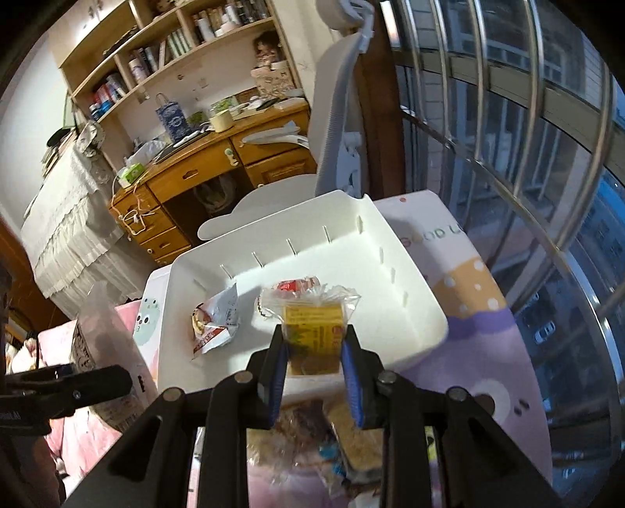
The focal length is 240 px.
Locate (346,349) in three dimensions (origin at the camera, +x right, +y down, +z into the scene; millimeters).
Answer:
(15, 36, 101)

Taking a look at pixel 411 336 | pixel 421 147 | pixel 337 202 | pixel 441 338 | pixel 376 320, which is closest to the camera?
pixel 441 338

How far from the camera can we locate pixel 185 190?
98.9 cm

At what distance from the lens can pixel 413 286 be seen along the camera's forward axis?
0.771 feet

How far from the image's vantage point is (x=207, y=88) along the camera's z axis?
1.009 m

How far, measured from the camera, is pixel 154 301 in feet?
1.419

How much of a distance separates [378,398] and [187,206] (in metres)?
1.474

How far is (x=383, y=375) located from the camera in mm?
79

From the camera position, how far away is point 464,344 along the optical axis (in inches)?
9.32

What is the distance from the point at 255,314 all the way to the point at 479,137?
49.3cm

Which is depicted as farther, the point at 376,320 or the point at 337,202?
the point at 337,202

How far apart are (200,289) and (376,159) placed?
67.1 cm

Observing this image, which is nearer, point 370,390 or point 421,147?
point 370,390

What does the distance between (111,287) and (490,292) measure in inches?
75.91

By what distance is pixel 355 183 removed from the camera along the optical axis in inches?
24.39

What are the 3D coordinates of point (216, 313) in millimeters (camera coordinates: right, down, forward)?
(-131, 60, 301)

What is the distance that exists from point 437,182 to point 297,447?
0.719 meters

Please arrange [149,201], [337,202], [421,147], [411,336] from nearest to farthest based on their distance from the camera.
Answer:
[411,336] < [337,202] < [421,147] < [149,201]

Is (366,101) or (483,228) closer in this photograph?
(483,228)

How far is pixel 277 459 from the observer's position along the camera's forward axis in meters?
0.180

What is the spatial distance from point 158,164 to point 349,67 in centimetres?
107.8

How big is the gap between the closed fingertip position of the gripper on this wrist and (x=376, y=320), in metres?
0.181

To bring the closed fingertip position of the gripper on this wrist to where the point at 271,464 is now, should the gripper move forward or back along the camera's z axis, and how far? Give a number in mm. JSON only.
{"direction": "forward", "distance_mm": 45}

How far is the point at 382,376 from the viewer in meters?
0.078

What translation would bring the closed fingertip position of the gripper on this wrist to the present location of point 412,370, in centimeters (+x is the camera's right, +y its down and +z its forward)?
(11.3, 7.9, 11.1)

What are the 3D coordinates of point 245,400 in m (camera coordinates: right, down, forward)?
(-0.023, 0.044, 0.070)

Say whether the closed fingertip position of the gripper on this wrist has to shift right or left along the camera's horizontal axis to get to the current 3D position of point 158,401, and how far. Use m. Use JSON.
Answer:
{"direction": "left", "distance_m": 0.051}
